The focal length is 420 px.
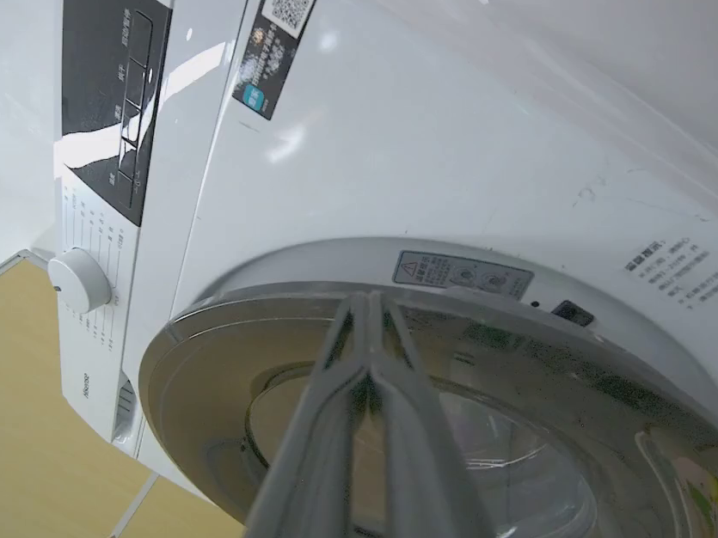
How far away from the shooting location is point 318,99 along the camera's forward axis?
21.5 cm

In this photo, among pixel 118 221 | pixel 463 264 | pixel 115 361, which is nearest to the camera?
pixel 463 264

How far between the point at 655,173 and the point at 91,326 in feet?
1.525

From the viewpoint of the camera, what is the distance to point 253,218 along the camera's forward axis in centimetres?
27.4

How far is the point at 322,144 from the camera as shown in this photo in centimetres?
22.8

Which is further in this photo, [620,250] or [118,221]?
[118,221]

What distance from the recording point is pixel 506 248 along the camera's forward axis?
9.04 inches

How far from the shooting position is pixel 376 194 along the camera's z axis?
0.767 ft

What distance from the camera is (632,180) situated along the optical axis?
0.192 m

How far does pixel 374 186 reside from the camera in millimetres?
232

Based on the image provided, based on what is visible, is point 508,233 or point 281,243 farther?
point 281,243

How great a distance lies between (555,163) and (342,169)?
0.347ft

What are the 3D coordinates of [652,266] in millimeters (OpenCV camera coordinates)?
(149, -1, 213)

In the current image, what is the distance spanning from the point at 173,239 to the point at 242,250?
0.058 meters

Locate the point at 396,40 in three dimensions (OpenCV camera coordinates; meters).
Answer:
(0.017, -0.101, 0.189)

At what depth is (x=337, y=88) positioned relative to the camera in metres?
0.208

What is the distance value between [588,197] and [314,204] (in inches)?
5.68

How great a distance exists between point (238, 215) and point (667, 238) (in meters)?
0.240

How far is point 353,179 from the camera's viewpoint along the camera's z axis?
0.233 metres

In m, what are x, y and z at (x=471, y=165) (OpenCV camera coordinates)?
(0.055, -0.051, 0.209)

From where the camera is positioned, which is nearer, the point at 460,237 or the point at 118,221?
the point at 460,237

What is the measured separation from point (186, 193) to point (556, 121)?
22.3cm

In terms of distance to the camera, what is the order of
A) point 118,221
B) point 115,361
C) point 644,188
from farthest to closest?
point 115,361, point 118,221, point 644,188
